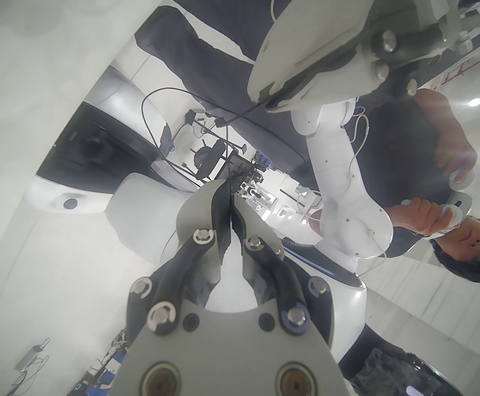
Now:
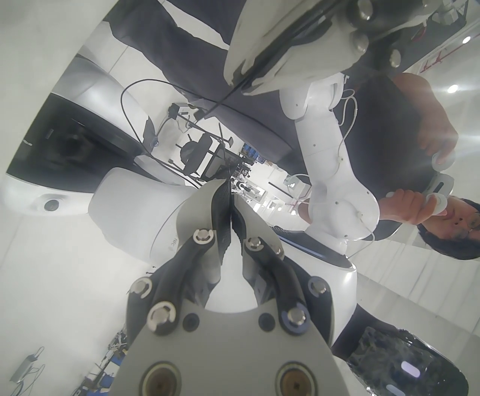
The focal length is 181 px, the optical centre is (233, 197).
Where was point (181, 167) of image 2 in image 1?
[194, 171]
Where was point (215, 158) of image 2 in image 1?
[228, 164]
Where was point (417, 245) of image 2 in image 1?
[433, 263]
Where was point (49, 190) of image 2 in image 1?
[69, 189]
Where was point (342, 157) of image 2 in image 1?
[353, 174]
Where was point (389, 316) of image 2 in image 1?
[399, 336]
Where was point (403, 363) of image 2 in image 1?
[408, 387]
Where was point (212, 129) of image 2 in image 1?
[226, 136]
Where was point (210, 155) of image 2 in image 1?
[223, 161]
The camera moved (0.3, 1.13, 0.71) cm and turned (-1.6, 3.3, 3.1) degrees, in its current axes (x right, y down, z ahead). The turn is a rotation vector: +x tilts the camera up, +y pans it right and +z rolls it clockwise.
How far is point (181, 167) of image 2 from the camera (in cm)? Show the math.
Same point in image 1: (194, 171)
Lens distortion: small
With the camera's turn undone = (194, 171) rotated by (1.6, -3.3, -3.1) degrees = (181, 168)
Disparity in y = 168 - 167 = 1 px, too small to triangulate
Depth ~ 210.4 cm
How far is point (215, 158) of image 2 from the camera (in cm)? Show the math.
Same point in image 1: (228, 164)
Lens distortion: small
With the camera's turn undone = (228, 164) rotated by (1.6, -3.3, -3.1) degrees = (216, 159)
Disparity in x = 216 - 215 = 1 px, too small to triangulate
Depth ~ 215.6 cm
